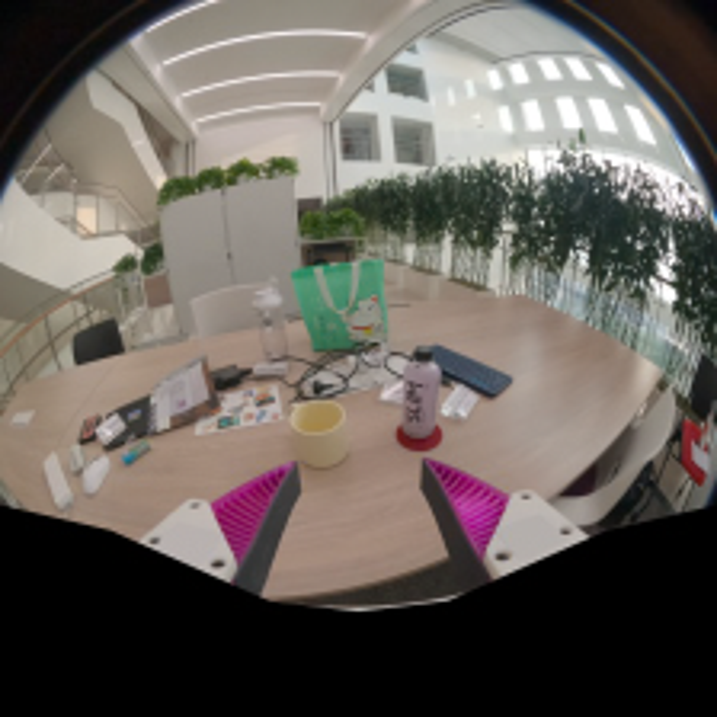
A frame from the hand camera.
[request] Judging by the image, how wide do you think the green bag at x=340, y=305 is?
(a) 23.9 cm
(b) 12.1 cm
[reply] (a) 23.9 cm
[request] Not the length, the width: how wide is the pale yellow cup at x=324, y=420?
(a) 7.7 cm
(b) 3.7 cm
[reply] (a) 7.7 cm
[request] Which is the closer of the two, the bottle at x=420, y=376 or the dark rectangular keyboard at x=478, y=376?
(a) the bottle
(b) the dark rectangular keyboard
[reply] (a) the bottle
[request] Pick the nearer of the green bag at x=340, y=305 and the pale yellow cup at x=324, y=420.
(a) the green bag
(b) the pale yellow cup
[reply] (b) the pale yellow cup
